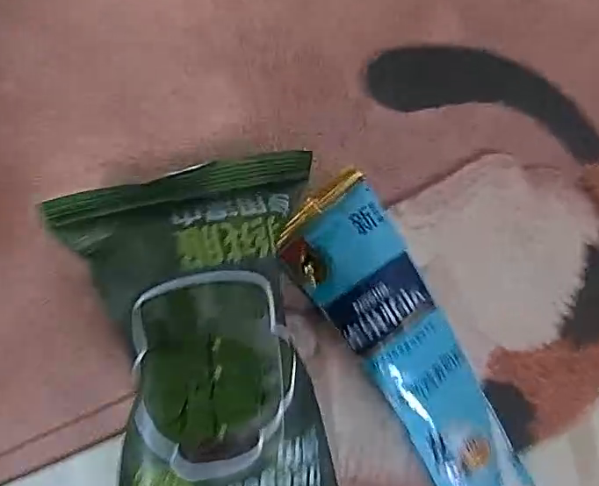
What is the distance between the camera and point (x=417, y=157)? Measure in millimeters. It's about 214 millimeters away.
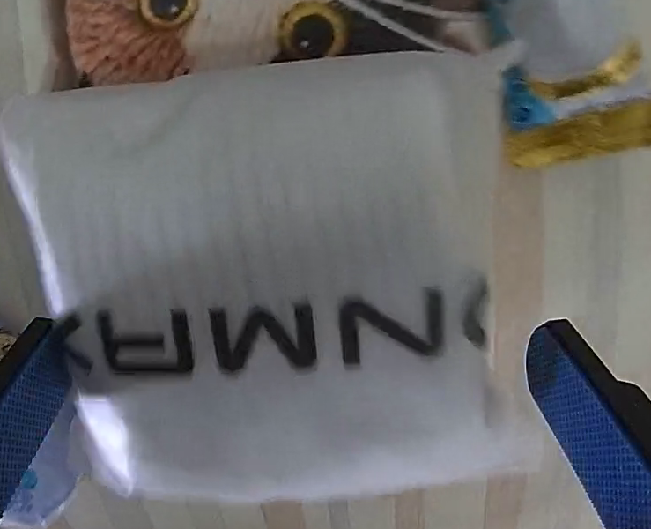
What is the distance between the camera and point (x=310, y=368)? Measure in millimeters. It's about 101 millimeters away.
